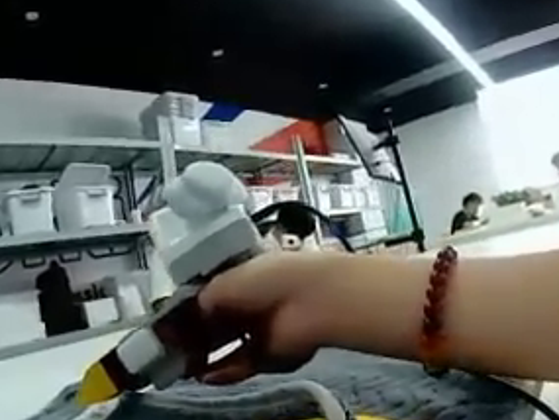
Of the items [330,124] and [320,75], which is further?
[330,124]

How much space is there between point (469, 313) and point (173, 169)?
269.2cm

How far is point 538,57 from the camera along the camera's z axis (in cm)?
455.5

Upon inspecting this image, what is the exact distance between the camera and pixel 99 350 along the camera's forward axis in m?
0.811

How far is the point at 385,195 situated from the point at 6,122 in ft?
15.104

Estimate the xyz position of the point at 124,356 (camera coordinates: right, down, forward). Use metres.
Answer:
(-0.104, 0.093, 0.247)

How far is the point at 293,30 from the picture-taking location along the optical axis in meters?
3.448

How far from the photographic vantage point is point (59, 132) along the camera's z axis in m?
2.838

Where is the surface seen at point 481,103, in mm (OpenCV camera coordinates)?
(2934, -1629, 5477)

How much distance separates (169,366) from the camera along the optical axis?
0.821 feet

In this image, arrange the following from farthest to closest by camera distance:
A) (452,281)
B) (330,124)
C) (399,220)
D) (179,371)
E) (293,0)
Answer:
(330,124) → (293,0) → (399,220) → (179,371) → (452,281)

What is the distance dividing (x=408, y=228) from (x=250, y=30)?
220.4 centimetres

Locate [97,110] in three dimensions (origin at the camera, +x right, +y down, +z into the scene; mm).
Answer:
(-1515, -816, 3122)

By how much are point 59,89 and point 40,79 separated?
200 millimetres

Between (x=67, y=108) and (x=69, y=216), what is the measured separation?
3.859 ft

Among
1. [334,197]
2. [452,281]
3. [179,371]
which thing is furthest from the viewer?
[334,197]

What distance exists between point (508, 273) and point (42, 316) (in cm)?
262.3

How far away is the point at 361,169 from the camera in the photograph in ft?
17.164

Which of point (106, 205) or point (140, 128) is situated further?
point (140, 128)

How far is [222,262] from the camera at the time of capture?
267 mm

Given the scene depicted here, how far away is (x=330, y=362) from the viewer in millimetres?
345

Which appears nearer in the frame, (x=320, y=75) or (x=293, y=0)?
(x=293, y=0)

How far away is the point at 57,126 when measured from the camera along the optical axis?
9.309 ft
